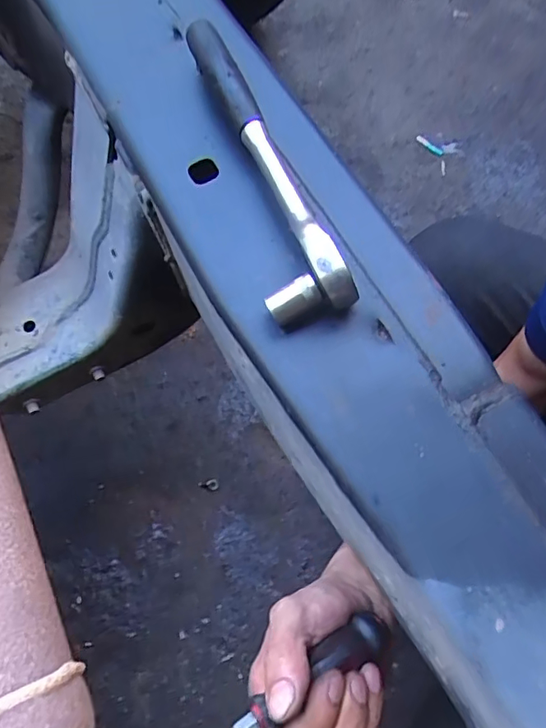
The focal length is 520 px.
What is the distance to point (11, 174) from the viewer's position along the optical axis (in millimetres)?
936

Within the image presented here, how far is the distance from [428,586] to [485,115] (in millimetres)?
1101

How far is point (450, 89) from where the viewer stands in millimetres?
1101

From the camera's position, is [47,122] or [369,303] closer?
[369,303]

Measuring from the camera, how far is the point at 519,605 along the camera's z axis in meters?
0.209

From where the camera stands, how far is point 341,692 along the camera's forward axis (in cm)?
28.8

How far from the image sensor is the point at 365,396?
24.9 cm

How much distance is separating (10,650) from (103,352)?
0.869 ft

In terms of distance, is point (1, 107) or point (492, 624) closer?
point (492, 624)

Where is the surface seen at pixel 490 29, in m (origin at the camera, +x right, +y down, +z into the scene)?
(0.477, -0.733, 1.132)

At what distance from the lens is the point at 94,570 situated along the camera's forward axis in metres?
0.736

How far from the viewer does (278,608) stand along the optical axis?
1.051 ft

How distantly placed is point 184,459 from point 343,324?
57.9cm

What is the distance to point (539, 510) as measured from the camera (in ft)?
0.734

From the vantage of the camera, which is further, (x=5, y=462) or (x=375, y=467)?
(x=5, y=462)

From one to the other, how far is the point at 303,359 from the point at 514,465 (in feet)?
0.355

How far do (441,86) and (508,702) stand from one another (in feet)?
3.910

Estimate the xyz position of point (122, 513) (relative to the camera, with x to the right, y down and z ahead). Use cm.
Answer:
(-22.1, 22.0, 76.1)

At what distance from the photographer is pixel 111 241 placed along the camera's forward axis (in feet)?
1.267

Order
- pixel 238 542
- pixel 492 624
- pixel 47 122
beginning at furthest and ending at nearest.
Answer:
pixel 238 542
pixel 47 122
pixel 492 624

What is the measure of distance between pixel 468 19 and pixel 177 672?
1408 millimetres

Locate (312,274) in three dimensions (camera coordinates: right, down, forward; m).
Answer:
(0.019, -0.043, 0.246)

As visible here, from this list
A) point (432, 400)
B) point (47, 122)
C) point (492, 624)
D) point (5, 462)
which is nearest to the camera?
point (492, 624)
